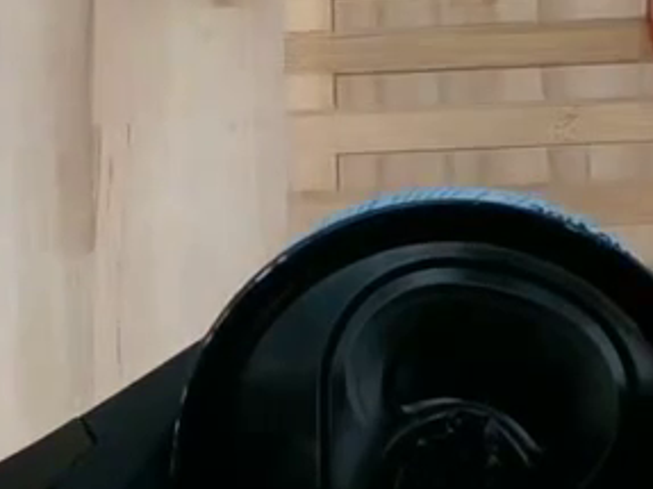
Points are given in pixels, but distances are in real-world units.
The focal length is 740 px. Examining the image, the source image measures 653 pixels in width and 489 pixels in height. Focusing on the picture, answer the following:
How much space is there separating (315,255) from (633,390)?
0.035 m

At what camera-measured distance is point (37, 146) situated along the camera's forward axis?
0.429 metres

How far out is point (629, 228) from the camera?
234mm

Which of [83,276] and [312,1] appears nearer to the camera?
[312,1]

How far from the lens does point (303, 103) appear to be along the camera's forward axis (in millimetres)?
247

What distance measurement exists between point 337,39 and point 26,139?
252 mm

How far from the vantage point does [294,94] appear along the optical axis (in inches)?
9.73

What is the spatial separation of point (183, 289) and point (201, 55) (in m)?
0.133

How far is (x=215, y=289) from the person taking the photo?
1.361 ft

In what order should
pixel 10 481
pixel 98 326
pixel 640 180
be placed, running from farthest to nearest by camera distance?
1. pixel 98 326
2. pixel 640 180
3. pixel 10 481

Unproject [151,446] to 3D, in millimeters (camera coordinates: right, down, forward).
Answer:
(-16, 19, 72)

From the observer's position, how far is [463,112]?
0.241m

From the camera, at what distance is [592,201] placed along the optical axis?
0.770 feet

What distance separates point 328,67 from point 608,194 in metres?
0.101

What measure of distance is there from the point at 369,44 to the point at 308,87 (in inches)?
0.99

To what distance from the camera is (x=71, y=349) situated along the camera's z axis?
0.420 metres

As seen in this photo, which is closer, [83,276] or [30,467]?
[30,467]

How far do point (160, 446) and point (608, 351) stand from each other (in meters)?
0.046

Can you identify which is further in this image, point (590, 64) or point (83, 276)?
point (83, 276)

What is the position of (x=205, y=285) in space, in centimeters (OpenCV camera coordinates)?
(-6.6, 2.2, 41.6)

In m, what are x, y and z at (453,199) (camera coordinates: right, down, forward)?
(0.013, -0.005, 0.074)

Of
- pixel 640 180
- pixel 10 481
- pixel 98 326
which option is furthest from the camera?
pixel 98 326

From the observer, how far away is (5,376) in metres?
0.422
